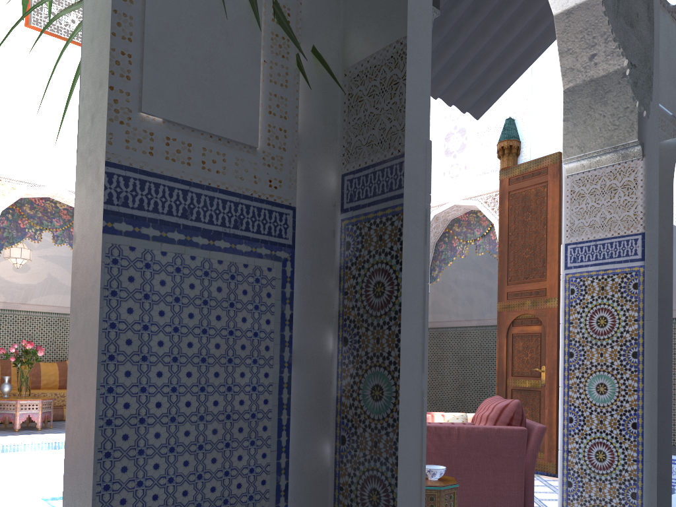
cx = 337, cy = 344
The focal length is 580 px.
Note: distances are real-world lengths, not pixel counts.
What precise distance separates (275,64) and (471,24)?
5.09ft

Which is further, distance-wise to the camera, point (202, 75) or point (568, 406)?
point (568, 406)

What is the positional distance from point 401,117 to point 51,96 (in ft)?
17.0

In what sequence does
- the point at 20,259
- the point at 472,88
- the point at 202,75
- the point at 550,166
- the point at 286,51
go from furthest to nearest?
the point at 20,259
the point at 550,166
the point at 472,88
the point at 286,51
the point at 202,75

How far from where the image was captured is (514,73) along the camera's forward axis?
278 centimetres

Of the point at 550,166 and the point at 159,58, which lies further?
the point at 550,166

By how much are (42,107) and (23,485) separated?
3.42 metres

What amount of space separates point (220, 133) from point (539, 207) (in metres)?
3.94

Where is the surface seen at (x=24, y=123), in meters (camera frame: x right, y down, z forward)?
(-2.78, -1.96, 5.12)

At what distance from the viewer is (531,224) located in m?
4.66

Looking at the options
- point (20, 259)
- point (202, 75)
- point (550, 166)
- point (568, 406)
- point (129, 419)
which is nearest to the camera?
point (129, 419)

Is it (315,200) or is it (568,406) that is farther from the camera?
(568,406)

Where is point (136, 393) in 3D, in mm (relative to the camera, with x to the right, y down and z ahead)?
(-372, 90, 1066)

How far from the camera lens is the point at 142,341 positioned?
42.4 inches

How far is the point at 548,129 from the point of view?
185 inches

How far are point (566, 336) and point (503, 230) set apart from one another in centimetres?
300

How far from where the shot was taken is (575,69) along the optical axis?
2.05 metres

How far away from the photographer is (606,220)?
2.00 metres

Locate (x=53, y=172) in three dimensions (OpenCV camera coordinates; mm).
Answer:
(-2585, -1566, 5259)

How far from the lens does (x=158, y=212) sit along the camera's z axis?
3.60ft

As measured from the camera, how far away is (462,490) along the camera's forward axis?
9.90 feet

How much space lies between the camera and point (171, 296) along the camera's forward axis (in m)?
1.11

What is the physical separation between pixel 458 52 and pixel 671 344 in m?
1.57
